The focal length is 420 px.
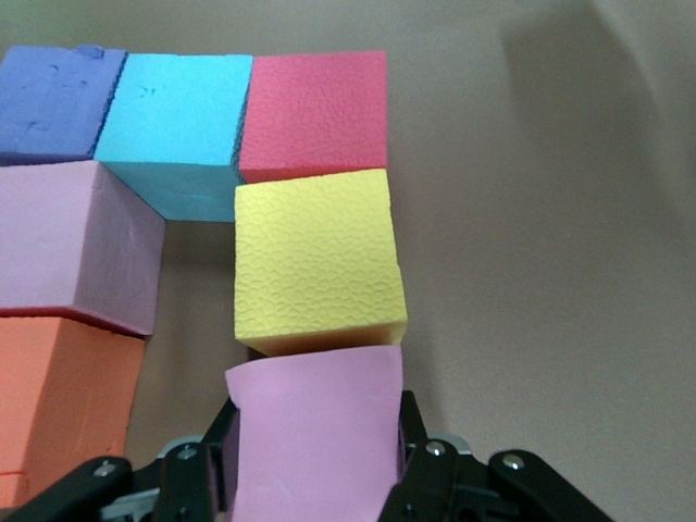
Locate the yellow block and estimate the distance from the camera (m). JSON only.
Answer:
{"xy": [319, 261], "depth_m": 0.149}

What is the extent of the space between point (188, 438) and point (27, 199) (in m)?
0.121

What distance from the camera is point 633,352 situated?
0.191m

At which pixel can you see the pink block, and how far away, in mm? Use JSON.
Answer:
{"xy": [315, 430], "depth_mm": 129}

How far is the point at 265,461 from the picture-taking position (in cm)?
12.6

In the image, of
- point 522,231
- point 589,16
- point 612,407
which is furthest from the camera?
point 589,16

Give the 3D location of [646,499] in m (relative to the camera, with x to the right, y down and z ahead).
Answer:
(0.121, 0.097, 0.171)

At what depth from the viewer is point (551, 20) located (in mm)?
264

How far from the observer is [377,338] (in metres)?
0.153

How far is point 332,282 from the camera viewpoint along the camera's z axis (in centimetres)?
14.6

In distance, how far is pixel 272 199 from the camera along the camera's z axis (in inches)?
6.25

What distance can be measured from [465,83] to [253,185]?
0.158 m

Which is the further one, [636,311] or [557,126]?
[557,126]

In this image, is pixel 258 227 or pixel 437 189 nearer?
pixel 258 227

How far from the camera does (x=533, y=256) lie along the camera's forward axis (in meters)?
0.210

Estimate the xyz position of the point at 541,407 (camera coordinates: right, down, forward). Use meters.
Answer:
(0.085, 0.064, 0.185)

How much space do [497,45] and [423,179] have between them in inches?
4.25

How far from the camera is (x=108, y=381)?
18.0cm

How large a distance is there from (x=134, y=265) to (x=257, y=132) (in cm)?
8.7
